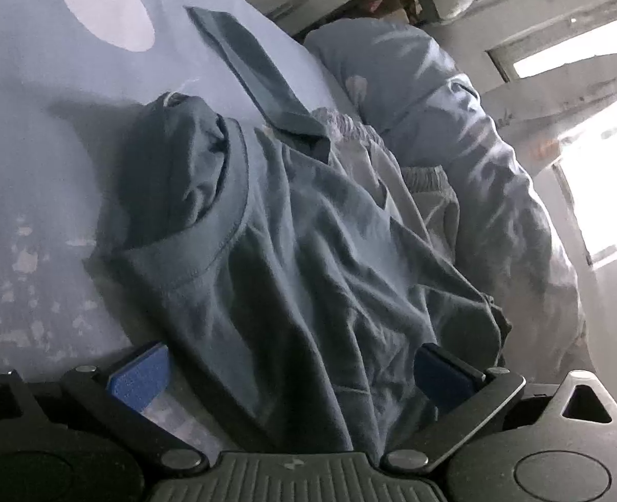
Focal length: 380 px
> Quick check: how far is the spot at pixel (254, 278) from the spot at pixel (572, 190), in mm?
~1486 mm
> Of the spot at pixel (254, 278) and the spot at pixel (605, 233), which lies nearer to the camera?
the spot at pixel (254, 278)
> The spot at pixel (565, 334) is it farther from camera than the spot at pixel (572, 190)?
no
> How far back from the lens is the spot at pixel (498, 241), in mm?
~651 mm
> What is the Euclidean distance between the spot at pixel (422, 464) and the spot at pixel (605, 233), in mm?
~1582 mm
